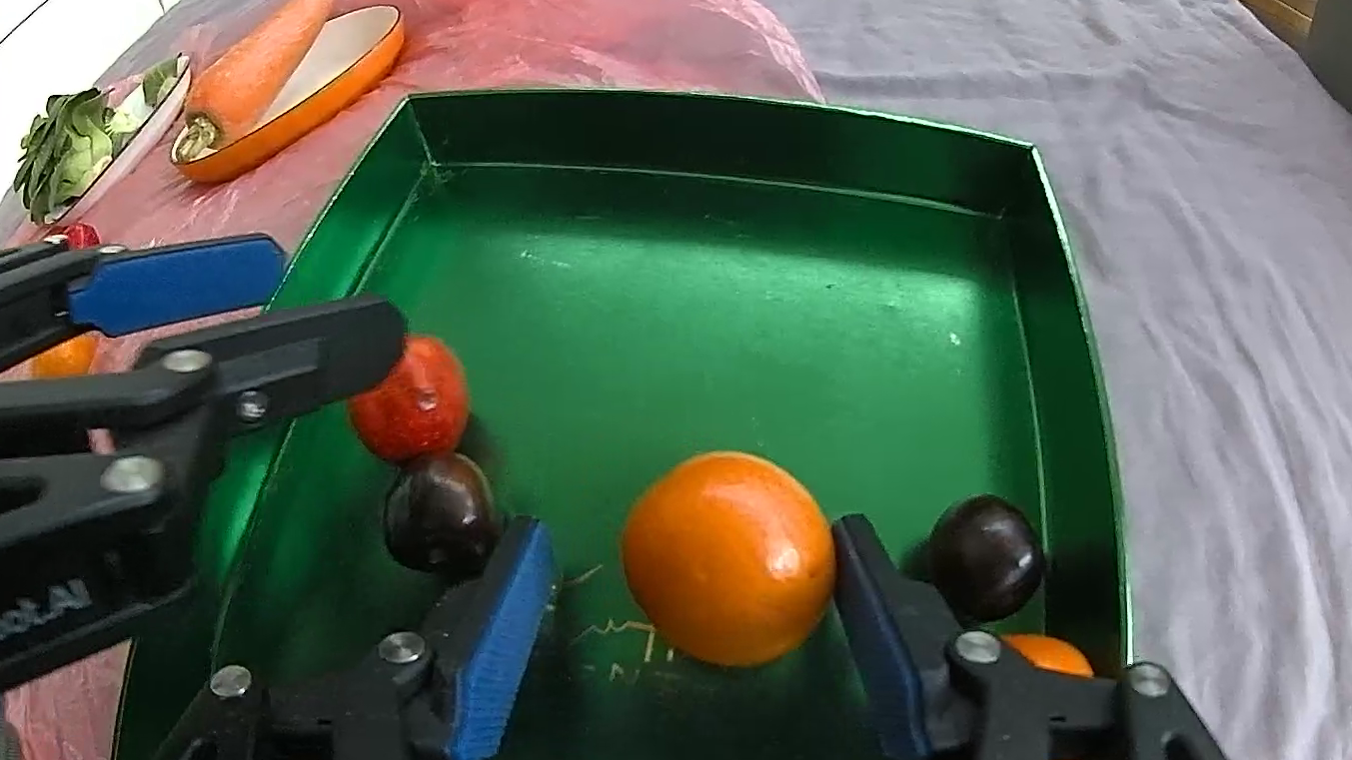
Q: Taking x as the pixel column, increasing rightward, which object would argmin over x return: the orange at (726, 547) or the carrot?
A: the carrot
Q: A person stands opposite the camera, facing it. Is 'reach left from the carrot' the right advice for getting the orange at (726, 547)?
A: yes
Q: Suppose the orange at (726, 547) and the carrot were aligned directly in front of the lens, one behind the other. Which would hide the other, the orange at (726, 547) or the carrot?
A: the orange
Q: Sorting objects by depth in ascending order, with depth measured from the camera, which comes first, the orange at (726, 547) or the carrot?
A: the orange
